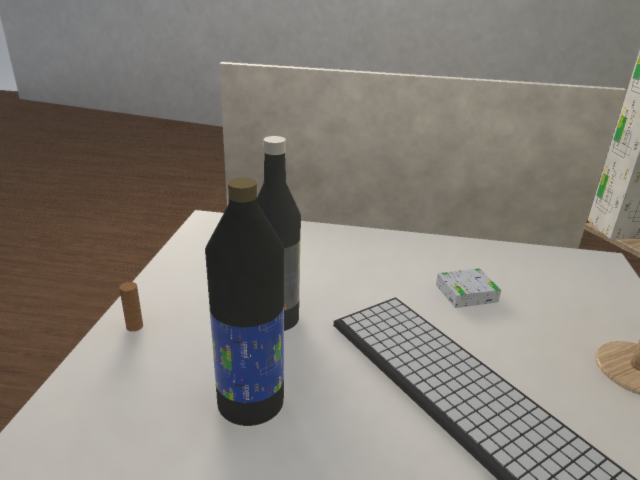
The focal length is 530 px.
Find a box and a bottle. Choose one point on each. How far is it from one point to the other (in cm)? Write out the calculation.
Box: at (468, 288), depth ≈ 91.1 cm
Bottle: at (246, 309), depth ≈ 57.9 cm
Difference across the image ≈ 33.8 cm
Depth difference = 91.1 − 57.9 = 33.2 cm
Total distance = √(difference across the image² + depth difference²) = √(33.8² + 33.2²) = 47.4 cm
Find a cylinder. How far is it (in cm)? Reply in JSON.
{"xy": [131, 306], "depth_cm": 79.7}
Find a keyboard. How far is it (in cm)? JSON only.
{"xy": [473, 399], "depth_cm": 69.4}
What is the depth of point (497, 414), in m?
0.68
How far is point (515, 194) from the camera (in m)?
1.34
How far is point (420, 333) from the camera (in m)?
0.81
